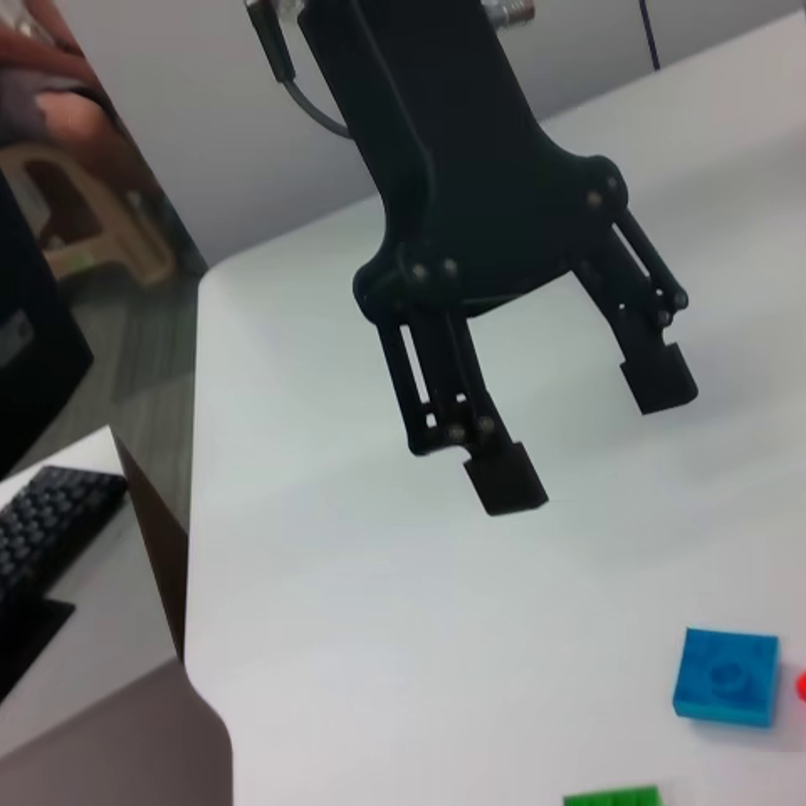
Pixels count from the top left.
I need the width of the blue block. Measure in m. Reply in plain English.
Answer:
I'd say 0.033 m.
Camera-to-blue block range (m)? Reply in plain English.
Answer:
I'd say 0.354 m.
